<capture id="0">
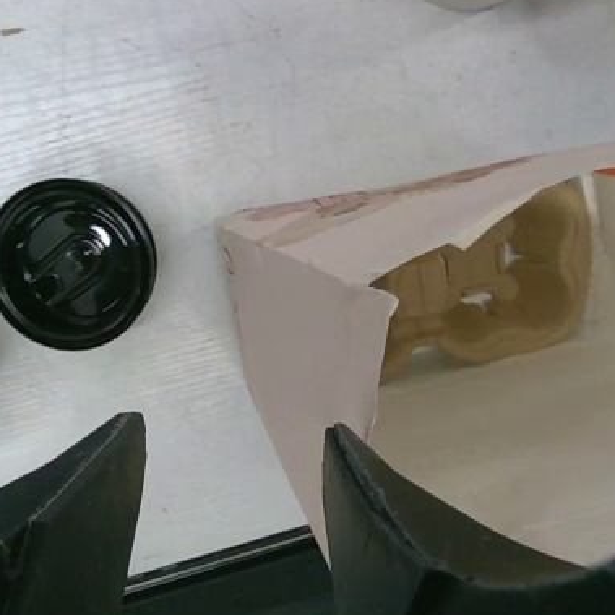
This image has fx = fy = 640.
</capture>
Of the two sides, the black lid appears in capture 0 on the left.
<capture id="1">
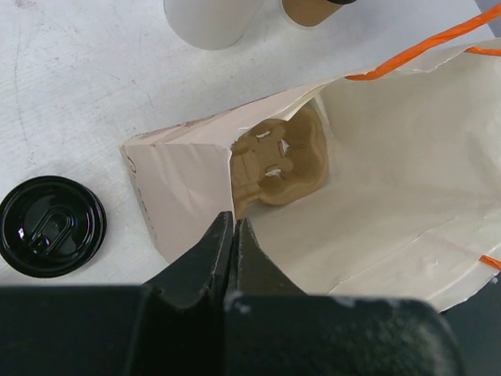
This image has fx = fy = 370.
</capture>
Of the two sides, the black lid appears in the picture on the left.
